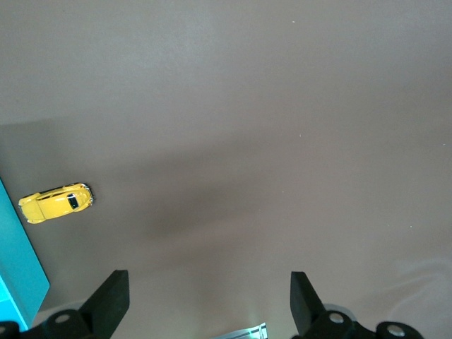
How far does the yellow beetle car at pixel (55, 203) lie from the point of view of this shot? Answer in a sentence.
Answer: I'd say 437 millimetres.
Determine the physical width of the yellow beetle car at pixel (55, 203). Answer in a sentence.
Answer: It's about 45 millimetres across.
